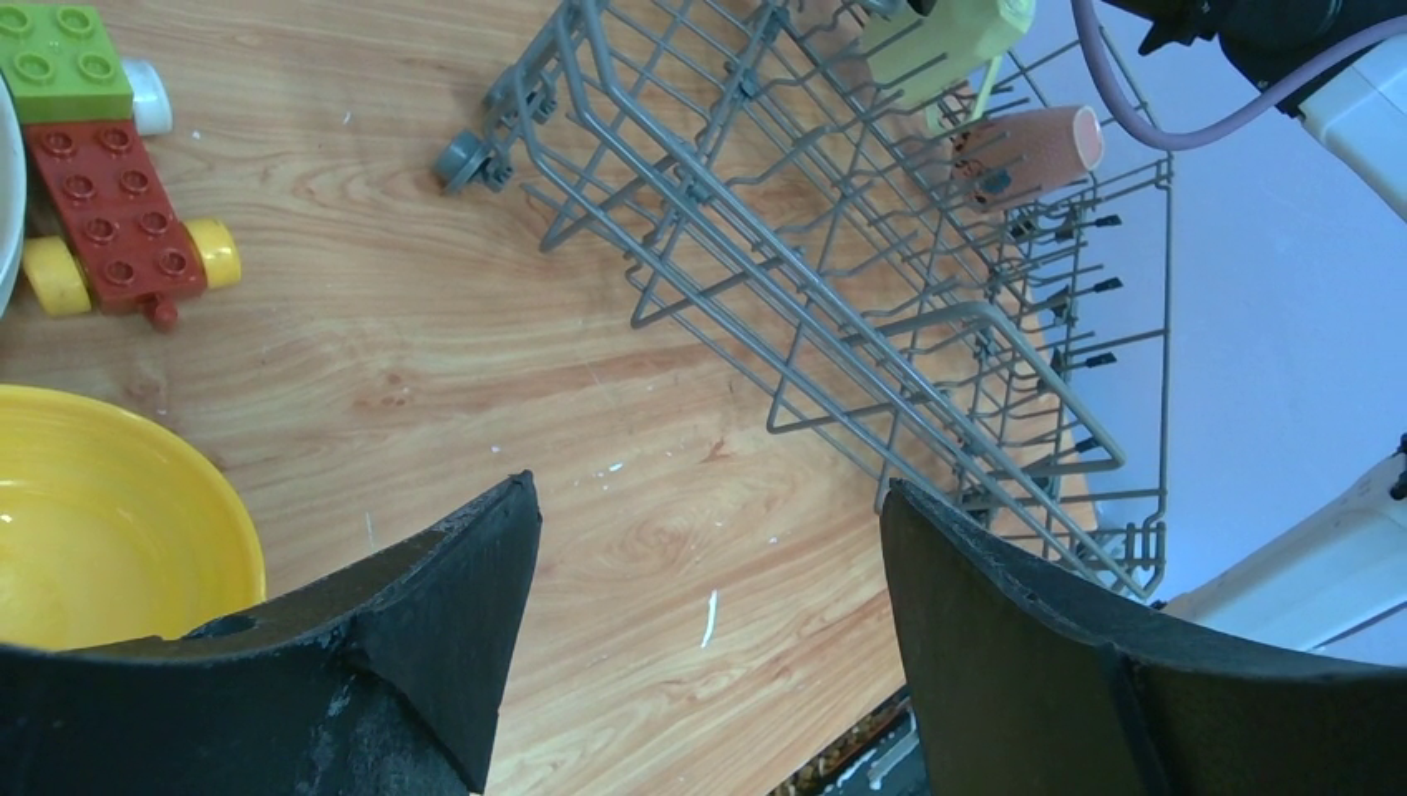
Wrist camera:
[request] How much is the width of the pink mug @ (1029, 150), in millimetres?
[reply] 72
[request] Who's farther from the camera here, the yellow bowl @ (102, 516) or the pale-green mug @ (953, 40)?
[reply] pale-green mug
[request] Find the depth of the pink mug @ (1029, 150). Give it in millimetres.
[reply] 586
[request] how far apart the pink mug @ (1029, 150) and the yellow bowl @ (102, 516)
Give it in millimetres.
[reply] 627
